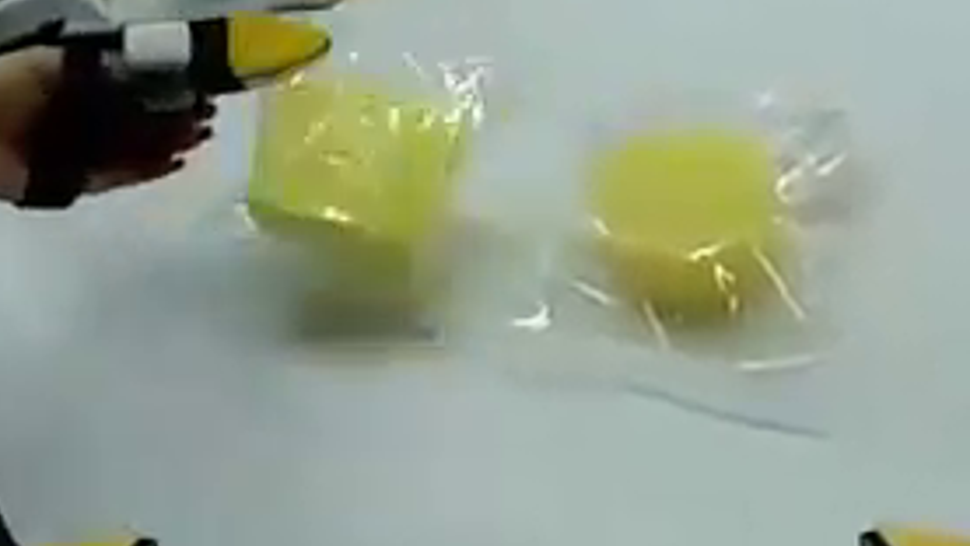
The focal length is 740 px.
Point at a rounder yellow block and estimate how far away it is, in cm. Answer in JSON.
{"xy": [691, 232], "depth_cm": 27.0}
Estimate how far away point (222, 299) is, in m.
0.40
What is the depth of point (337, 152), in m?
0.34
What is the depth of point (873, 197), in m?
0.30
